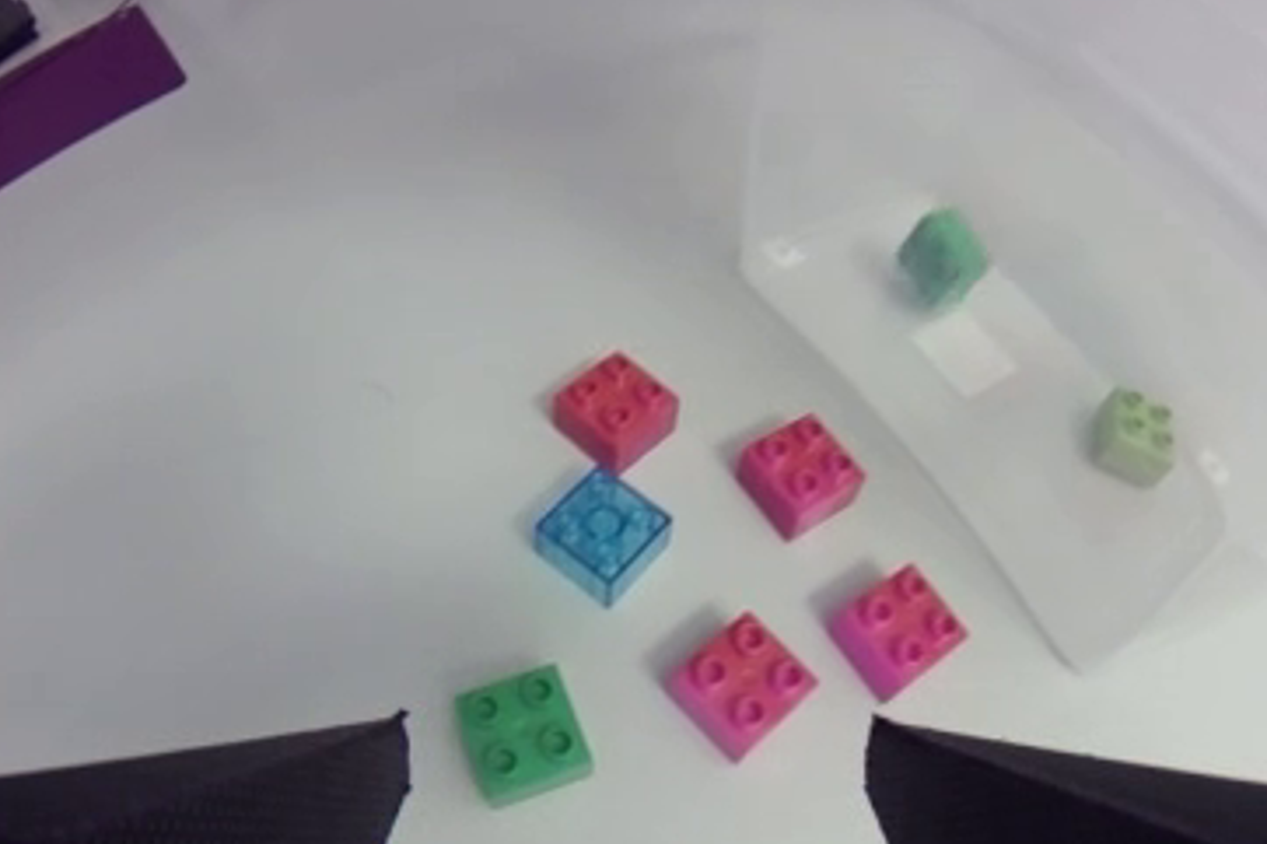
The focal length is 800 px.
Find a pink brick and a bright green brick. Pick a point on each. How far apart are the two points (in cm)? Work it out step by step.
Pink brick: at (736, 684), depth ≈ 22.8 cm
Bright green brick: at (526, 751), depth ≈ 21.3 cm
Gap in the image plane ≈ 6.1 cm
Depth gap = 22.8 − 21.3 = 1.5 cm
Distance = √(gap in the image plane² + depth gap²) = √(6.1² + 1.5²) = 6.3 cm
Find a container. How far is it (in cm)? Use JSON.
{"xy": [1244, 274], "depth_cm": 12.3}
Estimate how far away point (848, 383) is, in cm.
31.2
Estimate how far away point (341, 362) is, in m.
0.298
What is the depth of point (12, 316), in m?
0.304
